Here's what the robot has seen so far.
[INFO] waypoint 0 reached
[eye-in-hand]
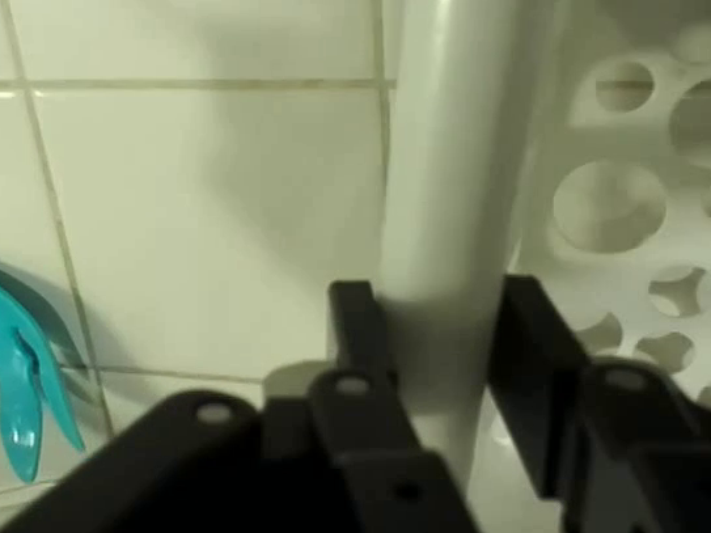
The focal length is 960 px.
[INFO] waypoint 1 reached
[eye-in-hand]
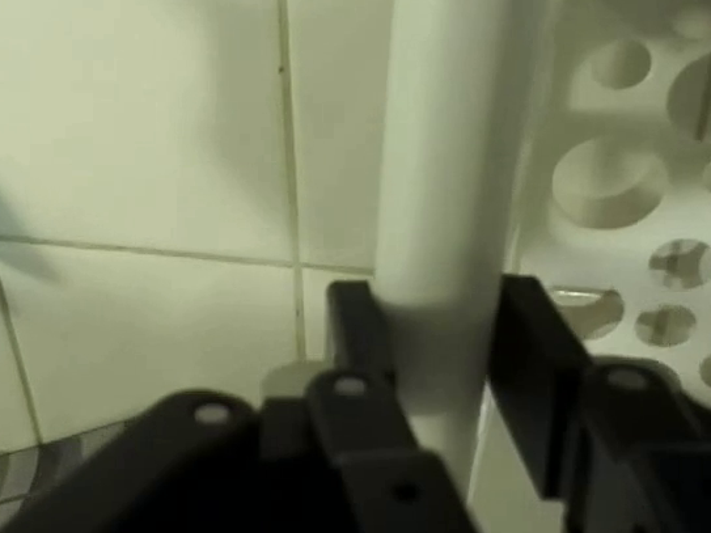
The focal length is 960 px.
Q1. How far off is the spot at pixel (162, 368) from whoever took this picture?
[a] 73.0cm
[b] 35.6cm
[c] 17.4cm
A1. [b]

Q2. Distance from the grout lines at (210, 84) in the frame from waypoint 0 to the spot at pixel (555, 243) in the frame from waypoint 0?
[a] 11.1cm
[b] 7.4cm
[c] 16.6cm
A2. [a]

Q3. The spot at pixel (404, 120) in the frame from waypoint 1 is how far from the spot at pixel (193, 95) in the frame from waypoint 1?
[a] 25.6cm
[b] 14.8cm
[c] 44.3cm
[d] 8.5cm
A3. [b]

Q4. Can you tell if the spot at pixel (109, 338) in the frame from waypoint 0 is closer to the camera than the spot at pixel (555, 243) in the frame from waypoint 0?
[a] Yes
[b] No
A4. [b]

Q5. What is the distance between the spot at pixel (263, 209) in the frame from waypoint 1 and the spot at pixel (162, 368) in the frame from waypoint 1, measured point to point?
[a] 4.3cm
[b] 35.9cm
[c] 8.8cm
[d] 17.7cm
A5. [c]

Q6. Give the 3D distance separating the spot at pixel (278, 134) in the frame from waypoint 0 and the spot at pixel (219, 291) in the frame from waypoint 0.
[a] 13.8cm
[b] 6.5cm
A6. [b]

